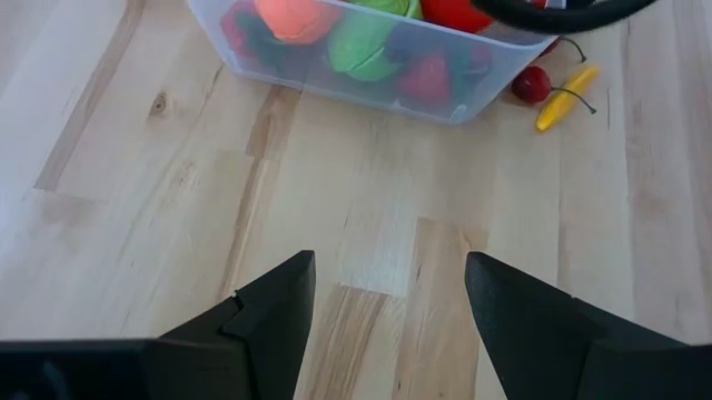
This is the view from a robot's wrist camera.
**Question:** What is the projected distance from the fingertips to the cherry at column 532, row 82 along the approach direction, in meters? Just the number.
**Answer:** 0.152

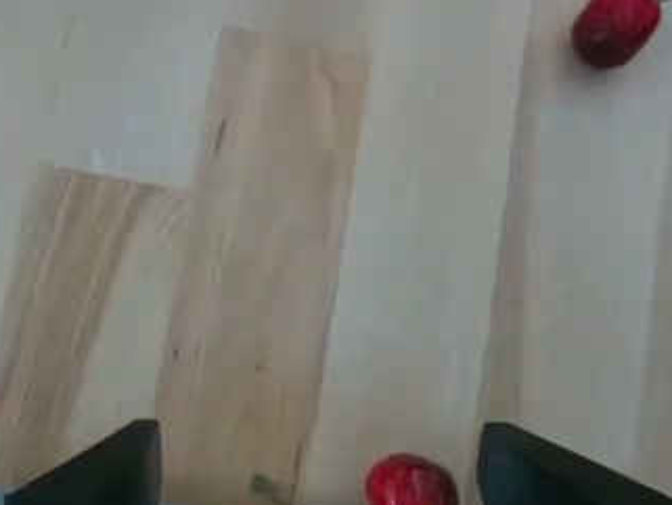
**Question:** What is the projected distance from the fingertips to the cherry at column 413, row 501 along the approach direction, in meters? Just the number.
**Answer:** 0.049

